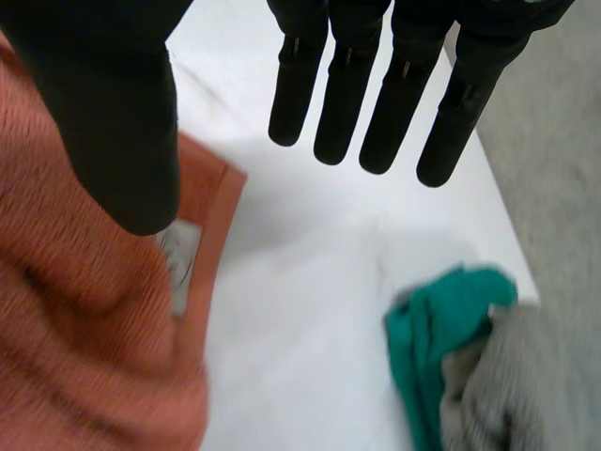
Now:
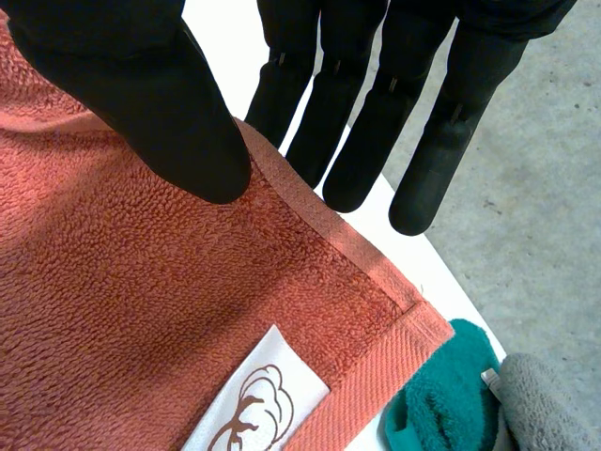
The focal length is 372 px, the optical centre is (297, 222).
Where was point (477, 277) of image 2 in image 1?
[541, 242]
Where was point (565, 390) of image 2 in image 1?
[555, 335]
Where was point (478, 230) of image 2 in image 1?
[556, 197]
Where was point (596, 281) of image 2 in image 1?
out of view
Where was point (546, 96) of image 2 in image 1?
out of view
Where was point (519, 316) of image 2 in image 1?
[573, 288]
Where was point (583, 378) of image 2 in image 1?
out of view
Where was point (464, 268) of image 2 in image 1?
[530, 230]
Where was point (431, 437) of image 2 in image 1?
[420, 328]
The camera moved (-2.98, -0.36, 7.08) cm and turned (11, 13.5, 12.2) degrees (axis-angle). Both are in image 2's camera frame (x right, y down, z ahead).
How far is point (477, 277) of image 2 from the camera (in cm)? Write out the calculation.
Same point in image 1: (541, 242)
Lens distortion: small
Corrected for the turn = (541, 242) rotated by (-11, -13.5, -12.2) degrees = (440, 270)
Shift in x = 440 − 477 = -37 px
Pixels from centre = 440 − 297 = 143 px
Depth = (focal length × move right − pixels from centre × move ahead) ÷ shift = (372 × (-2.98) − 143 × 7.08) ÷ (-37) = (-1108.56 − 1012.44) ÷ (-37) = -2121 ÷ (-37) = 57.3 cm
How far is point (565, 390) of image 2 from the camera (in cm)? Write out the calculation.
Same point in image 1: (555, 335)
Lens distortion: small
Corrected for the turn = (555, 335) rotated by (-11, -13.5, -12.2) degrees = (476, 351)
Shift in x = 476 − 565 = -89 px
Pixels from centre = 476 − 297 = 179 px
Depth = (focal length × move right − pixels from centre × move ahead) ÷ shift = (372 × (-2.98) − 179 × 7.08) ÷ (-89) = (-1108.56 − 1267.32) ÷ (-89) = -2375.88 ÷ (-89) = 26.7 cm
